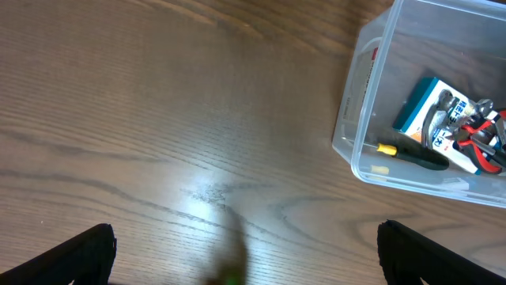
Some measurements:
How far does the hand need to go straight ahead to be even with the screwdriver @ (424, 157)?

234mm

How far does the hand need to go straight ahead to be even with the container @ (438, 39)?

281mm

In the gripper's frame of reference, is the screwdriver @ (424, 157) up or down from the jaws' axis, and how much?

down 101mm

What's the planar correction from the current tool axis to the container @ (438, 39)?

right 236mm, up 47mm

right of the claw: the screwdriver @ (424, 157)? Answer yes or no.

yes

